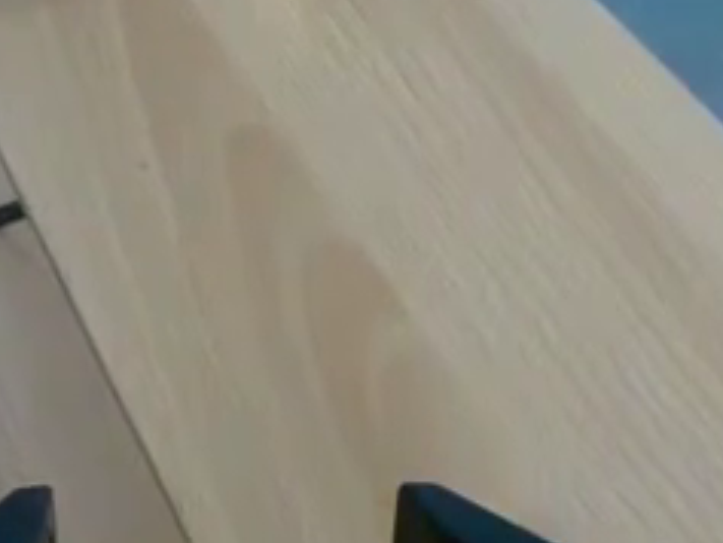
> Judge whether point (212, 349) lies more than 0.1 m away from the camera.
yes
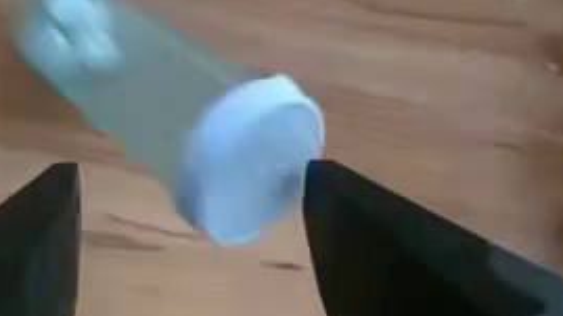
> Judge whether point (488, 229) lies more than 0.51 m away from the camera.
no
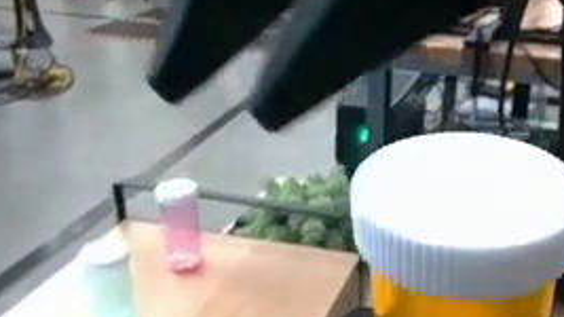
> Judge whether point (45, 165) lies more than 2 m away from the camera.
yes
